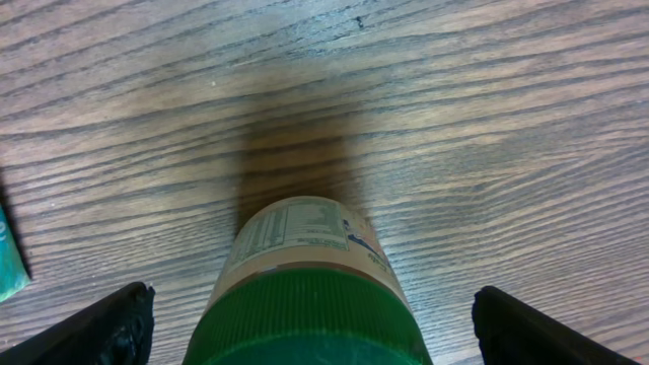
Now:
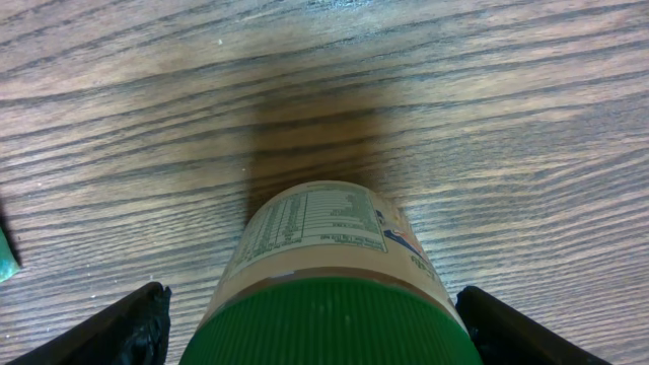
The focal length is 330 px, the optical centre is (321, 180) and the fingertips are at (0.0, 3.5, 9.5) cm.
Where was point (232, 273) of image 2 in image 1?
[228, 271]
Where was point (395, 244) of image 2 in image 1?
[357, 245]
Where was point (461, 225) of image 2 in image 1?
[418, 231]
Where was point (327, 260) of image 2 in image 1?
[303, 256]
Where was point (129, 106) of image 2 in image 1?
[135, 137]
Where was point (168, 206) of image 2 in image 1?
[168, 221]
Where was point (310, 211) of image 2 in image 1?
[290, 221]
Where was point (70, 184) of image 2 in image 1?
[80, 203]
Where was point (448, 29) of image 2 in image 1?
[399, 73]
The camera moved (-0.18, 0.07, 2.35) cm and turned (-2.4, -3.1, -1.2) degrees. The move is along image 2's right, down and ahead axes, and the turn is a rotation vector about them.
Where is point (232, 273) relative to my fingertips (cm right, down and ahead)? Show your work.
Match in image 1: (228, 271)
Lens distortion: small
With the camera's turn undone = (228, 271) rotated by (2.4, 3.1, 1.2) degrees = (246, 253)
Parallax in y = 253 − 273 = -20 px
Pixels from centre = 253 − 180 = 73 px
Depth = (focal length × move down − pixels from centre × move ahead) ÷ parallax = (330 × 0.07 − 73 × 2.35) ÷ (-20) = (23.1 − 171.55) ÷ (-20) = -148.45 ÷ (-20) = 7.4 cm
Right of the camera = (x − centre x) × depth ÷ focal length = (232 − 321) × 7.4 ÷ 330 = -2.0 cm
Down from the camera = (y − centre y) × depth ÷ focal length = (273 − 180) × 7.4 ÷ 330 = 2.1 cm
Offset = (right, down, depth) − fingertips = (-2.0, 2.1, 7.4) − (0.0, 3.5, 9.5) = (-2.0, -1.4, -2.1) cm
Is that point where the fingertips would close? no
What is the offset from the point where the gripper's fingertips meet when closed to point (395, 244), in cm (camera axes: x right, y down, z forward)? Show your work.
Match in image 1: (357, 245)
Lens distortion: small, but the shift is too small to rely on once the turn is undone
Depth by eye ≈ 8.1 cm
Right of the camera = (x − centre x) × depth ÷ focal length = (395 − 321) × 8.1 ÷ 330 = 1.8 cm
Down from the camera = (y − centre y) × depth ÷ focal length = (244 − 180) × 8.1 ÷ 330 = 1.6 cm
Offset = (right, down, depth) − fingertips = (1.8, 1.6, 8.1) − (0.0, 3.5, 9.5) = (1.8, -1.9, -1.4) cm
Is that point where the fingertips would close? no
